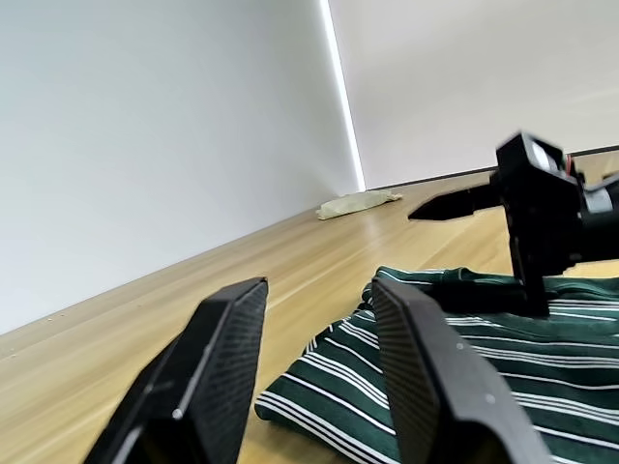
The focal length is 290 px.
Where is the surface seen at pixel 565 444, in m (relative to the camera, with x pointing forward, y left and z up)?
(0.131, -0.115, -0.086)

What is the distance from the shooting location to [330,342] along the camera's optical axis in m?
0.222

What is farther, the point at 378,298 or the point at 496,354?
the point at 496,354

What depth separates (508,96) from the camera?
0.811 metres

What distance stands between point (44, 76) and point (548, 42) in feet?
3.681

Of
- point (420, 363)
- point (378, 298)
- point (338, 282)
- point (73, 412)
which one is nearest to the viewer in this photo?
point (420, 363)

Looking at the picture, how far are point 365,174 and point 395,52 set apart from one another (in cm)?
38.2

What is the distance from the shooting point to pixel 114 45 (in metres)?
0.576

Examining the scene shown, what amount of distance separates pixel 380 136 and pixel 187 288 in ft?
2.740

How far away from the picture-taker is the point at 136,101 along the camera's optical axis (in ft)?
1.992

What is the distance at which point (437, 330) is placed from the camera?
0.218 ft

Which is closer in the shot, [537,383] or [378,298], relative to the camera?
[378,298]

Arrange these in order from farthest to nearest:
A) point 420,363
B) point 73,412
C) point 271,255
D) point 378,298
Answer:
point 271,255 → point 73,412 → point 378,298 → point 420,363

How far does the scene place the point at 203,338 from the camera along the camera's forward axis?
0.063 meters

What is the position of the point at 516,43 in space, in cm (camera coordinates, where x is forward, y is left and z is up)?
(76.6, -53.3, 56.3)

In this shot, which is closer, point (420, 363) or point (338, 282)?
point (420, 363)

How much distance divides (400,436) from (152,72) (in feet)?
2.619

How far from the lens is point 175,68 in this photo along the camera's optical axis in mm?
662

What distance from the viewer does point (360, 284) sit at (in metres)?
0.365

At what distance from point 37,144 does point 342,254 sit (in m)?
0.558

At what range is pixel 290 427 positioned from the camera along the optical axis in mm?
172

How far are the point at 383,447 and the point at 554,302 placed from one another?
175mm

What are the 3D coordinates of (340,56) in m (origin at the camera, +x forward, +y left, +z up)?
(1.005, -0.090, 0.685)
